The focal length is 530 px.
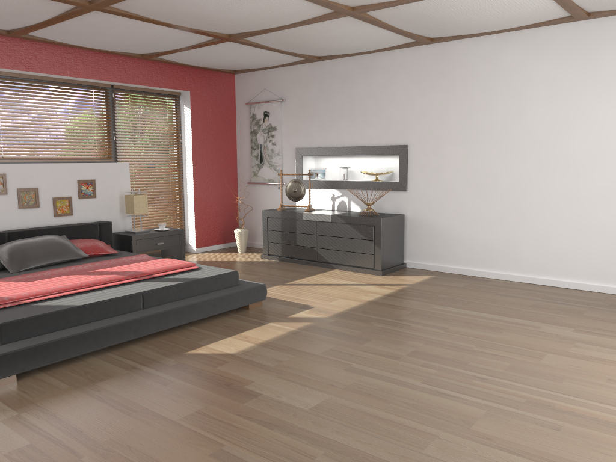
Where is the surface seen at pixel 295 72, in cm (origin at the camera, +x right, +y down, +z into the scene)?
(-16, -201, 675)

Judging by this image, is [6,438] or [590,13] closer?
[6,438]

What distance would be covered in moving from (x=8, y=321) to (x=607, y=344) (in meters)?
3.67

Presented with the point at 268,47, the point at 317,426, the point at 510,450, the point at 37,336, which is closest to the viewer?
the point at 510,450

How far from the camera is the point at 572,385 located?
9.30 feet

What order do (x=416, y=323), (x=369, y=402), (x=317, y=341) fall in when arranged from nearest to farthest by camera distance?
(x=369, y=402)
(x=317, y=341)
(x=416, y=323)

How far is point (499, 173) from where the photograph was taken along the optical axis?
17.4 feet

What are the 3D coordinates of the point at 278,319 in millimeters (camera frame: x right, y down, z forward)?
(-228, 675, 4086)

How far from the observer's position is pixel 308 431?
2.38 m

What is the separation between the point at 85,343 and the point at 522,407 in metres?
2.47

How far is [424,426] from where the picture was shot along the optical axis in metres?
2.41

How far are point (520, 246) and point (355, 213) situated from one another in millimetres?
1802

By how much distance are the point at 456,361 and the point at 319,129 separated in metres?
4.04

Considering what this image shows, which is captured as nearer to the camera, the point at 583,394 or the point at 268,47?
the point at 583,394

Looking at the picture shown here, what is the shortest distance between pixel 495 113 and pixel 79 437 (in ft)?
15.0

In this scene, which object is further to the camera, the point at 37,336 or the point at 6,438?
the point at 37,336

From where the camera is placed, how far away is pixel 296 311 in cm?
428

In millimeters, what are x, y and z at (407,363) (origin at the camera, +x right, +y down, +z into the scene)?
(591, 787, 3167)

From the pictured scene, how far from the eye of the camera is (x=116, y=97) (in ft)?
20.4

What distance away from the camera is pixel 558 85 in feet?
16.0

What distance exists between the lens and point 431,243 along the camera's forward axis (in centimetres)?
582

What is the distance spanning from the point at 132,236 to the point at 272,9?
2.90 metres

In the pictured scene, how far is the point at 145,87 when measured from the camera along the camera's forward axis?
21.1 ft
